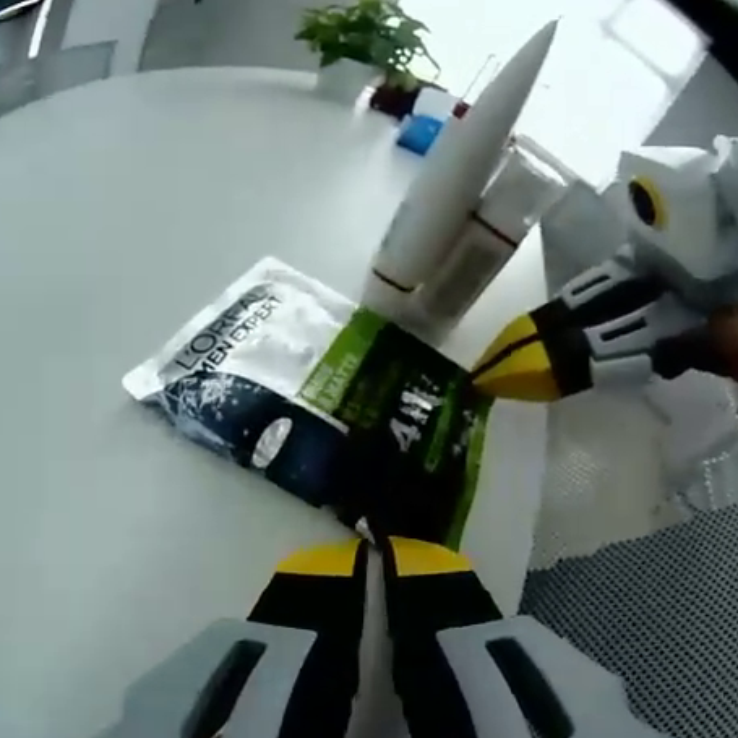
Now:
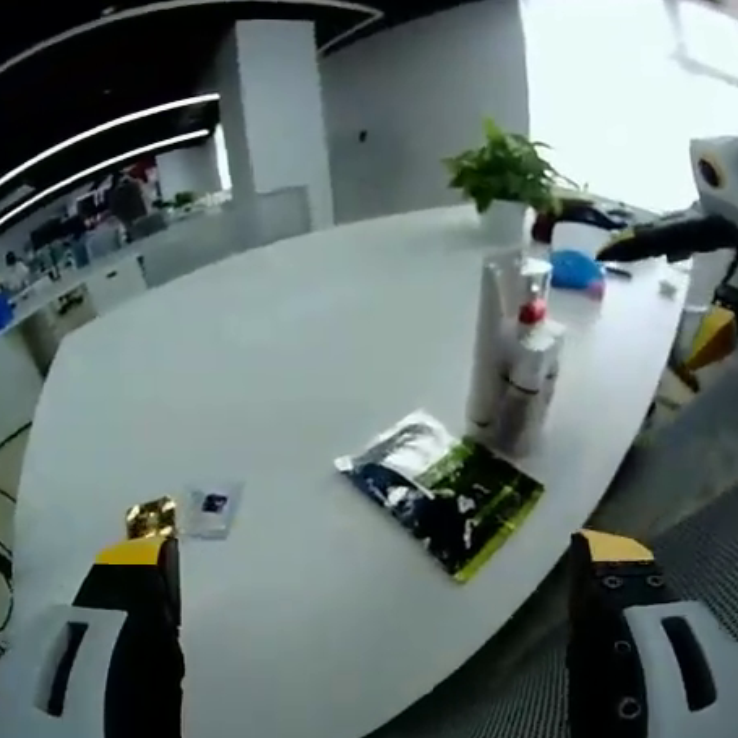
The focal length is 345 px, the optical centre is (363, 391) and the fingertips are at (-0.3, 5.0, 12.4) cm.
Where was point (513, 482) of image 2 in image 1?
[452, 382]
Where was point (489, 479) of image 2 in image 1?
[419, 381]
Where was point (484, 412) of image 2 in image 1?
[418, 268]
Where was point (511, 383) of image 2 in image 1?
[486, 226]
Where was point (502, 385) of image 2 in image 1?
[460, 229]
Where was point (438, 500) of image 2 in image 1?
[358, 434]
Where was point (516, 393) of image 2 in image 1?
[487, 241]
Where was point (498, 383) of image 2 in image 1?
[457, 226]
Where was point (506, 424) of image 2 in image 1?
[450, 287]
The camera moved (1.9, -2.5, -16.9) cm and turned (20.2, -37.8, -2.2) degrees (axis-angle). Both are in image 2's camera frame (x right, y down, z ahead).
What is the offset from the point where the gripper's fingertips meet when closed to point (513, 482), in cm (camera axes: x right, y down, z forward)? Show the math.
Same point in image 1: (452, 382)
Lens distortion: large, but it has little effect on this depth
Without the rotation = (452, 382) rotated by (-20.2, 37.8, 2.2) degrees = (836, 561)
Shift in x = 836 − 513 = 323 px
Pixels from centre = 836 − 363 = 473 px
Depth = (focal length × move right − pixels from centre × move ahead) / shift = (345 × 1.9 − 473 × (-16.9)) / 323 = (655.5 − (-7993.7)) / 323 = 8649.2 / 323 = 26.8 cm
Right of the camera ≈ 12.8 cm
Down from the camera ≈ 7.8 cm
Offset = (right, down, depth) − fingertips = (12.8, 7.8, 26.8) − (-0.3, 5.0, 12.4) = (13.1, 2.8, 14.4) cm
Would the fingertips close on that exact spot? no
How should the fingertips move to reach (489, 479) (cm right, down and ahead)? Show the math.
Same point in image 1: (419, 381)
Lens distortion: small
Without the rotation = (419, 381) rotated by (-20.2, 37.8, 2.2) degrees = (752, 548)
Shift in x = 752 − 489 = 263 px
Pixels from centre = 752 − 363 = 389 px
Depth = (focal length × move right − pixels from centre × move ahead) / shift = (345 × 1.9 − 389 × (-16.9)) / 263 = (655.5 − (-6574.1)) / 263 = 7229.6 / 263 = 27.5 cm
Right of the camera ≈ 10.8 cm
Down from the camera ≈ 7.5 cm
Offset = (right, down, depth) − fingertips = (10.8, 7.5, 27.5) − (-0.3, 5.0, 12.4) = (11.1, 2.5, 15.1) cm
Would the fingertips close on that exact spot? no
